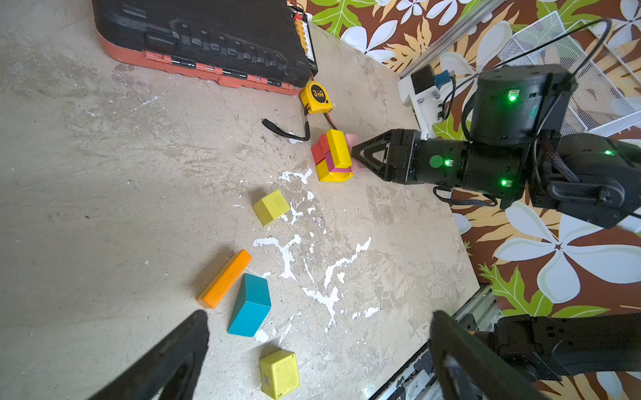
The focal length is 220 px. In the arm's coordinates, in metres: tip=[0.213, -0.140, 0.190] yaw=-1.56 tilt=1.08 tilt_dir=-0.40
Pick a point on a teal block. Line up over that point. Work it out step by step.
Teal block: pixel (252, 307)
Spot straight below the gripper: (207, 324)
Offset right in the image ≈ 0.034 m
Offset up in the image ≈ 0.015 m
Image right, in the arm's axes = (cos(yaw), sin(yaw)) = (cos(-1.56), sin(-1.56)) = (0.011, -1.000)
Image up, in the arm's axes = (-sin(yaw), cos(yaw)) = (1.000, 0.011)
Move = offset right × image right + offset up × image up = 0.034 × (0.011, -1.000) + 0.015 × (1.000, 0.011) = (0.015, -0.034) m
New position = tip + move = (0.213, -0.140) + (0.015, -0.034) = (0.228, -0.174) m
Length of the move = √(0.015² + (-0.034)²) = 0.037 m
Lined up to begin with (within 0.02 m)? 0.037 ≥ 0.02, so no
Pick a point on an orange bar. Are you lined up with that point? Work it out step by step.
Orange bar: pixel (212, 295)
Spot straight below the gripper: (207, 324)
Offset right in the image ≈ -0.008 m (measured parallel to the ground, though from here the point appears right of the landing spot)
Offset up in the image ≈ 0.023 m
Image right, in the arm's axes = (cos(yaw), sin(yaw)) = (cos(-1.56), sin(-1.56)) = (0.011, -1.000)
Image up, in the arm's axes = (-sin(yaw), cos(yaw)) = (1.000, 0.011)
Move = offset right × image right + offset up × image up = -0.008 × (0.011, -1.000) + 0.023 × (1.000, 0.011) = (0.023, 0.008) m
New position = tip + move = (0.213, -0.140) + (0.023, 0.008) = (0.236, -0.132) m
Length of the move = √(0.023² + 0.008²) = 0.024 m
Lined up (within 0.02 m)? 0.024 ≥ 0.02, so no
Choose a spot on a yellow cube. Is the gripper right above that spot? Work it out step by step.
Yellow cube: pixel (279, 367)
Spot straight below the gripper: (207, 324)
Offset right in the image ≈ 0.069 m
Offset up in the image ≈ -0.036 m
Image right, in the arm's axes = (cos(yaw), sin(yaw)) = (cos(-1.56), sin(-1.56)) = (0.011, -1.000)
Image up, in the arm's axes = (-sin(yaw), cos(yaw)) = (1.000, 0.011)
Move = offset right × image right + offset up × image up = 0.069 × (0.011, -1.000) + (-0.036) × (1.000, 0.011) = (-0.035, -0.069) m
New position = tip + move = (0.213, -0.140) + (-0.035, -0.069) = (0.178, -0.209) m
Length of the move = √((-0.035)² + (-0.069)²) = 0.077 m
Lined up (within 0.02 m)? 0.077 ≥ 0.02, so no
